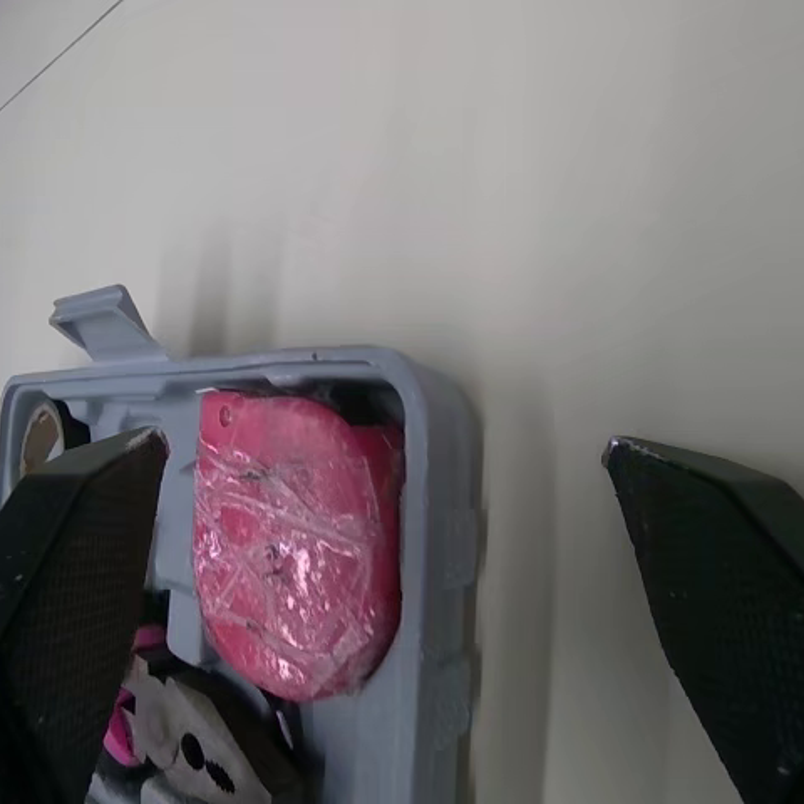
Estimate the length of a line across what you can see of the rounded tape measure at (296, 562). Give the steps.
True size ≈ 5.4 cm
Edge pixels: (293, 701), (300, 397)
Apparent size = √((300 − 293)² + (701 − 397)²) = 304 px
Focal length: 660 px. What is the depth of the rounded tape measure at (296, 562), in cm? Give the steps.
Distance = focal length × true size / apparent size = 660 × 5.4 / 304 = 11.7 cm
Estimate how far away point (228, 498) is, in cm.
13.2
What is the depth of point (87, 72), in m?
0.244
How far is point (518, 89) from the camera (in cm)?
11.5
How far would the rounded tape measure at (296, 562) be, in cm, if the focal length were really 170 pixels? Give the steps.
Distance = focal length × true size / apparent size = 170 × 5.4 / 304 = 3.0 cm
